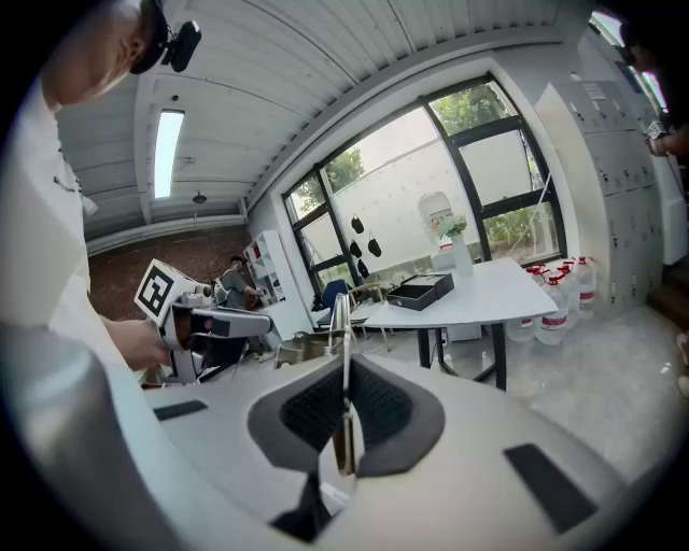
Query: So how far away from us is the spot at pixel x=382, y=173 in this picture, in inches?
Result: ~73 in
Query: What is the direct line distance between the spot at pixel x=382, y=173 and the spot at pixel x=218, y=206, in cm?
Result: ~310 cm
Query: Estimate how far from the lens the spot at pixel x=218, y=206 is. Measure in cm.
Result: ~257 cm
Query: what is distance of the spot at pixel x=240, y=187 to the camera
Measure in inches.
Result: ~96 in
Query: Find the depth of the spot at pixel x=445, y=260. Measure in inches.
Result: ~47 in
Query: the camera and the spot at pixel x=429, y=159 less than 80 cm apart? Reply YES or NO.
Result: NO
